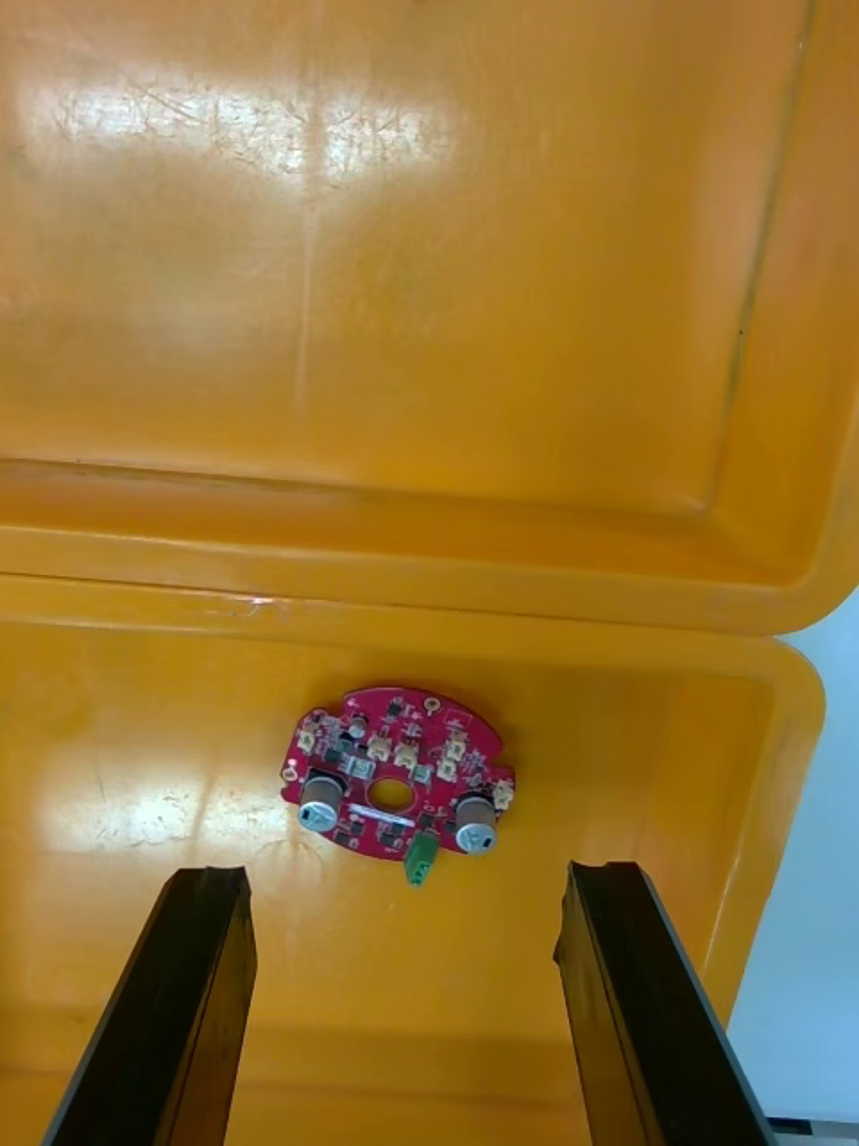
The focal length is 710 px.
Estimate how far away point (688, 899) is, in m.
0.259
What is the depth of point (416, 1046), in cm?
34.5
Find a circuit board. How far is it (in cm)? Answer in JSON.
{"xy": [428, 758], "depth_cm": 27.7}
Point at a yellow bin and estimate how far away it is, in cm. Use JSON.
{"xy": [571, 380], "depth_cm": 24.8}
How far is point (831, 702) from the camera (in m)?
0.285
